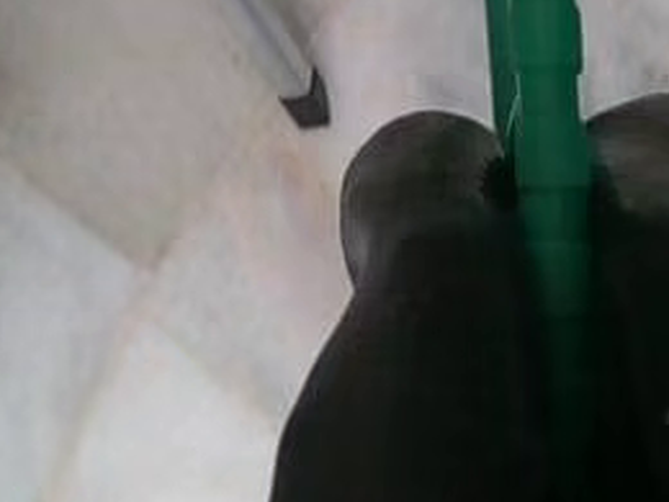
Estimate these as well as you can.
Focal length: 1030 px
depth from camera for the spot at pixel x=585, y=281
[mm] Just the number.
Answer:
72
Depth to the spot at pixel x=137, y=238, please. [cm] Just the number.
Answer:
70.2
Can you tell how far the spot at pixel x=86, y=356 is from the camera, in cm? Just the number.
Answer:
73.1
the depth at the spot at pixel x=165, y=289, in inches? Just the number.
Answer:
27.7
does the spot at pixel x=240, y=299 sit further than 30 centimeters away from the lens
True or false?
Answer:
True
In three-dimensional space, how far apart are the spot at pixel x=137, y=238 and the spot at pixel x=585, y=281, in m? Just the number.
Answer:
0.647
